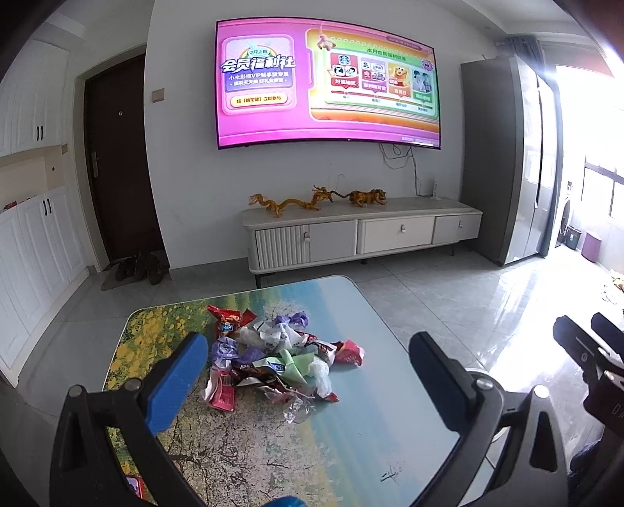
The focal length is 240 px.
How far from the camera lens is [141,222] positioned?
178.0 centimetres

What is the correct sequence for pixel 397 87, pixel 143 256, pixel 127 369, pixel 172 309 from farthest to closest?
pixel 143 256 → pixel 397 87 → pixel 172 309 → pixel 127 369

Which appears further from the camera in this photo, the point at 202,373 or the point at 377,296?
the point at 377,296

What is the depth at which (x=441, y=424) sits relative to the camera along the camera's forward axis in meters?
0.246

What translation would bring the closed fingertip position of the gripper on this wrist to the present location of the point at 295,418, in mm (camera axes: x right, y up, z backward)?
(-18, -174, -141)

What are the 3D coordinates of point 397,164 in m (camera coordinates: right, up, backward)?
(0.647, 0.714, -1.566)

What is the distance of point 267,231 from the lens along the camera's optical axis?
124.1 cm

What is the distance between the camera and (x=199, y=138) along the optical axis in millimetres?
1175

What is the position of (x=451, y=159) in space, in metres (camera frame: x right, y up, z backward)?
(1.229, 0.885, -1.660)

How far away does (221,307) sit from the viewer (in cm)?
52.1

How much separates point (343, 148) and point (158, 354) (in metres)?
1.482

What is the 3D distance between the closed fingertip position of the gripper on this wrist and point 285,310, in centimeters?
38.5

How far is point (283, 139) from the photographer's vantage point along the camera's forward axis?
1244mm

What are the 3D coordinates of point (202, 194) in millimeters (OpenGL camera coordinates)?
(-653, 418, -1331)

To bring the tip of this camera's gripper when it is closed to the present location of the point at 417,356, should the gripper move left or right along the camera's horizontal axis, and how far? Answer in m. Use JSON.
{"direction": "right", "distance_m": 0.048}

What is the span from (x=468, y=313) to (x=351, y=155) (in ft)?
3.991

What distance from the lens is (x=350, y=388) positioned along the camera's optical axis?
0.328 m

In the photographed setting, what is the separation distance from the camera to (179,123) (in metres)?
1.105

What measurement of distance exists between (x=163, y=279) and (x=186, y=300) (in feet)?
1.306

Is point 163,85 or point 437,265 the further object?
point 437,265

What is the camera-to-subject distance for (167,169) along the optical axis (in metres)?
1.208

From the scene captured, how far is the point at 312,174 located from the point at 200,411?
1402 millimetres

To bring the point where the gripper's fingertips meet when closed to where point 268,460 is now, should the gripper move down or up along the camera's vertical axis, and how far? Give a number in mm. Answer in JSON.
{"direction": "down", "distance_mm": 219}

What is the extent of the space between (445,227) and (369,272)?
684 mm

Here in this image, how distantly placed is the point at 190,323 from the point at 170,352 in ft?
0.305

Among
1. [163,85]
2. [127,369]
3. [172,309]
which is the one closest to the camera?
[127,369]

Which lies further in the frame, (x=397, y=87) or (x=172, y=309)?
(x=397, y=87)
